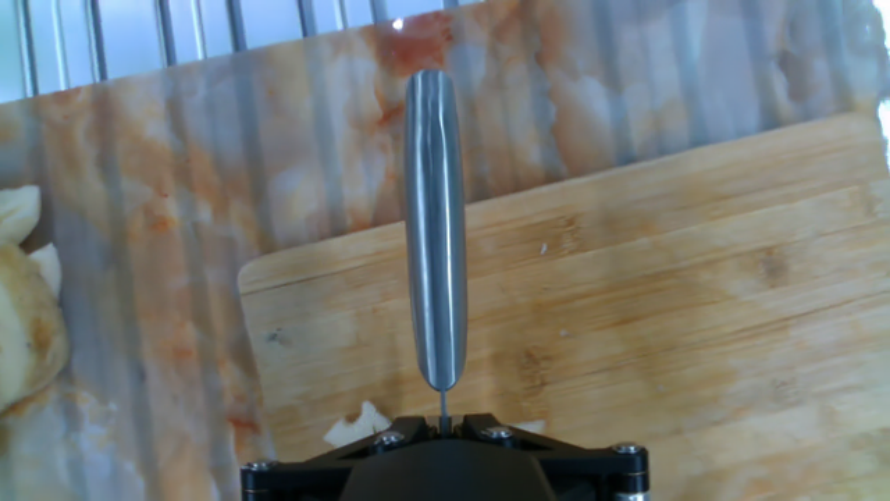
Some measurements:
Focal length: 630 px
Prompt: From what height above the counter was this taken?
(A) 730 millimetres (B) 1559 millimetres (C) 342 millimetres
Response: (C) 342 millimetres

